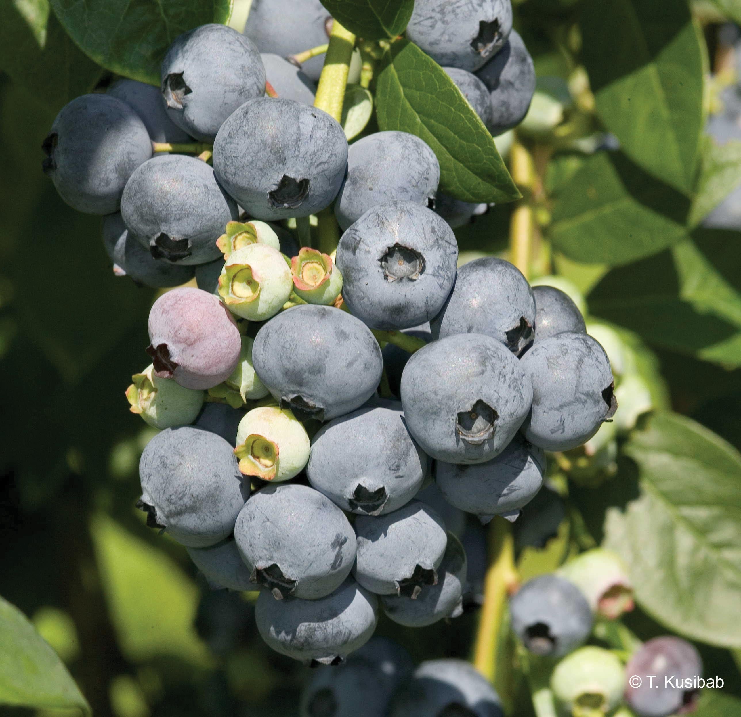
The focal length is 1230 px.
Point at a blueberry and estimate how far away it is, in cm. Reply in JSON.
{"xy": [280, 158], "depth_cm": 15.5}
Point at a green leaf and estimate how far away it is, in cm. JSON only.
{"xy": [441, 125], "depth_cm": 17.0}
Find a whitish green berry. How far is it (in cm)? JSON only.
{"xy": [163, 400], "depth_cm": 15.9}
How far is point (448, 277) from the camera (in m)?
0.16
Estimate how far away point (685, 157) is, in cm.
22.2
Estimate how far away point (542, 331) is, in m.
0.16
